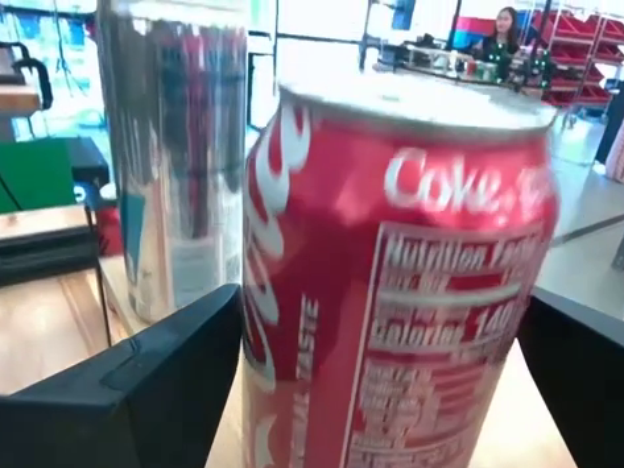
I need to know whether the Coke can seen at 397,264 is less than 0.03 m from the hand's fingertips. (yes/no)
No.
